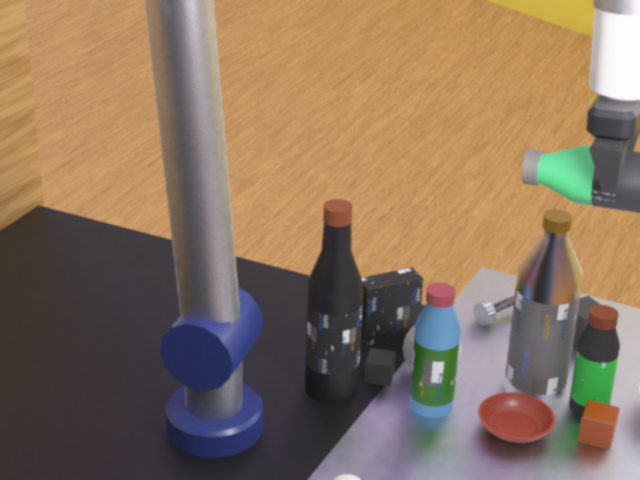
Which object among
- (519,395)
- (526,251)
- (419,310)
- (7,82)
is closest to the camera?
(519,395)

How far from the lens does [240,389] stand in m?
1.238

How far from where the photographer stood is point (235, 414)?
124.2 centimetres

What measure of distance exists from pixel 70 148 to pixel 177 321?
304.4 cm

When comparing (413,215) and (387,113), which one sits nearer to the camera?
(413,215)

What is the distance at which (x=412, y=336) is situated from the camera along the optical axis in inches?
52.88

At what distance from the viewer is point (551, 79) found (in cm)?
480.9

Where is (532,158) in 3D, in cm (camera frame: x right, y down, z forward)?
(18.0, -6.9, 101.6)

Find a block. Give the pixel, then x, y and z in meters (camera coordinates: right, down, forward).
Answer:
[380, 367], at (0.068, 0.143, 1.340)

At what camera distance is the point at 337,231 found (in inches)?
48.55

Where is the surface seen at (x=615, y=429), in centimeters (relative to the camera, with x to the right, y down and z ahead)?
(31.5, 20.2, 127.7)

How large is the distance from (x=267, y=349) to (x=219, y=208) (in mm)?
326

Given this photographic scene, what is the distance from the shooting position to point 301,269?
3.427m

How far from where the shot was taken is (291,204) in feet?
12.416

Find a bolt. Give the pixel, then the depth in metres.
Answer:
[489,310], 1.453 metres

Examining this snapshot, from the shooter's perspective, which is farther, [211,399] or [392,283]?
[392,283]

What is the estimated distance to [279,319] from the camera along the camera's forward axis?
1.470 metres

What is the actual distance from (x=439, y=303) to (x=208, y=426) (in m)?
0.269

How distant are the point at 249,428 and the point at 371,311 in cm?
24.1
